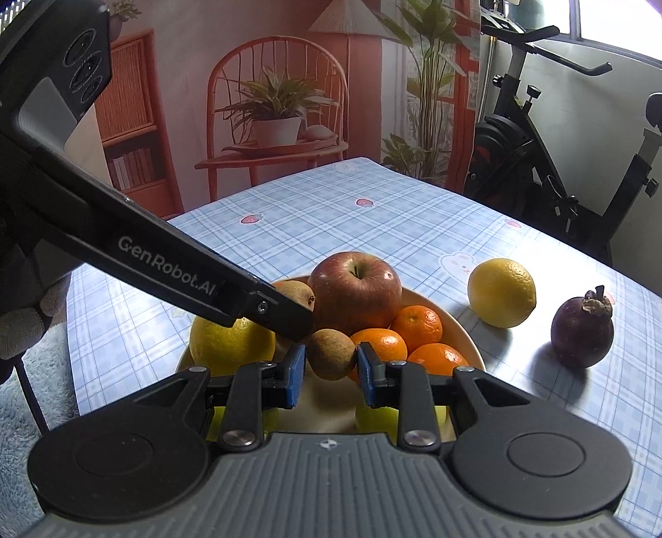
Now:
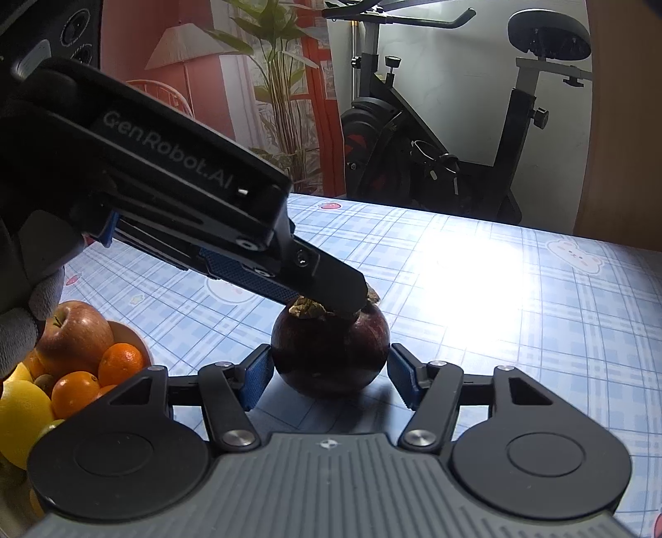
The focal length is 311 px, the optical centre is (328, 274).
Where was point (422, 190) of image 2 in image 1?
[532, 216]
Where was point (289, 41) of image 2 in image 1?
[446, 44]
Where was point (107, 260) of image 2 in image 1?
[294, 209]
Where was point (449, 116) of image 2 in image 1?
[568, 156]
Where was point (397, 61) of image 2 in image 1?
[537, 93]
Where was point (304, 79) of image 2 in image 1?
[452, 84]
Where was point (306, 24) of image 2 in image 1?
[462, 32]
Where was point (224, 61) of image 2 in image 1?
[385, 45]
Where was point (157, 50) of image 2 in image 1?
[324, 16]
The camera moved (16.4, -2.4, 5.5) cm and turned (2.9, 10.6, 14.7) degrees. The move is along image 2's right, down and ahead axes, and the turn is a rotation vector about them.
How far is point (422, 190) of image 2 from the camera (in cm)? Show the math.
In image 1: (532, 216)
Lens distortion: too large to triangulate
Depth by eye ≈ 98.9 cm
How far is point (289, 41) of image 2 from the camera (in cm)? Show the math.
In image 1: (446, 44)
Lens distortion: too large to triangulate
Depth by eye ≈ 77.2 cm
